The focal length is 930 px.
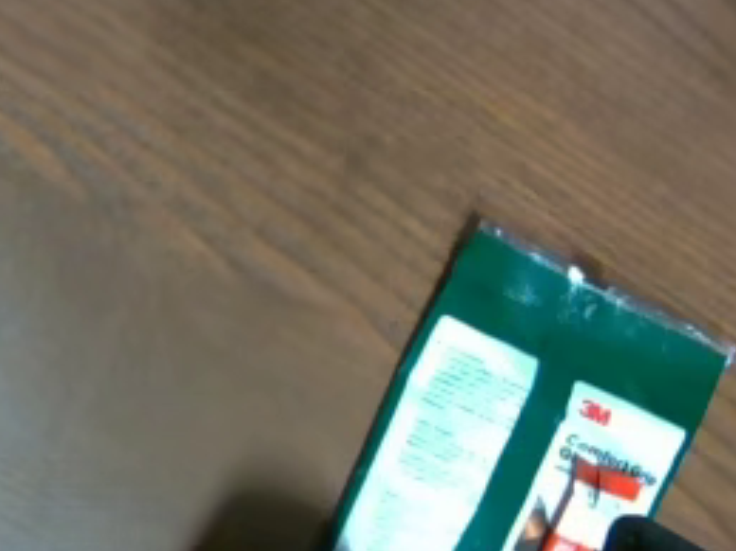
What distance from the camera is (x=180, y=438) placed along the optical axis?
0.390 meters

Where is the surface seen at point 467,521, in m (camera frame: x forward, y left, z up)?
(0.426, -0.041, -0.107)

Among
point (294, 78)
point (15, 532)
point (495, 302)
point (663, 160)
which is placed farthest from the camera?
point (663, 160)

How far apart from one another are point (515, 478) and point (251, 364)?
0.128 metres

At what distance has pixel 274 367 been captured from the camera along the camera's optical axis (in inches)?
15.89

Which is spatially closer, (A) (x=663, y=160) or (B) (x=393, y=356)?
(B) (x=393, y=356)

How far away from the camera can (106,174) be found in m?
0.374

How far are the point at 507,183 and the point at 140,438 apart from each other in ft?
0.654

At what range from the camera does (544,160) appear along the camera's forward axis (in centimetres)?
44.4

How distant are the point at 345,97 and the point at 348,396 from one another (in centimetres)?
13.1

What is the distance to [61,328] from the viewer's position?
37.0 cm

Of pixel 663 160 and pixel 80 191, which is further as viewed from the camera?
pixel 663 160

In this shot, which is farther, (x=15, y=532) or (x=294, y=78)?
(x=294, y=78)

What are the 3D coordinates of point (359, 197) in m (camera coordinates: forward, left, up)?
(0.414, 0.005, 0.034)

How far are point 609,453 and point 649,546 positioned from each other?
0.370m

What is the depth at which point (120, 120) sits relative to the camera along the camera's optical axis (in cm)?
37.5

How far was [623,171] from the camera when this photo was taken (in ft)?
1.504

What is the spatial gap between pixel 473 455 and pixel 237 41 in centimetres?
20.8

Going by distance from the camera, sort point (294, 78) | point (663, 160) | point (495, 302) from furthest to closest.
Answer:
point (663, 160) → point (495, 302) → point (294, 78)

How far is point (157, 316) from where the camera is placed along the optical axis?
385 mm

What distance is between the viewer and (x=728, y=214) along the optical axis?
1.571 feet

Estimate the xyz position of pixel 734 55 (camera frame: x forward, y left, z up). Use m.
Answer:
(0.477, -0.168, 0.105)

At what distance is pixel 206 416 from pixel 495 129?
0.599 feet
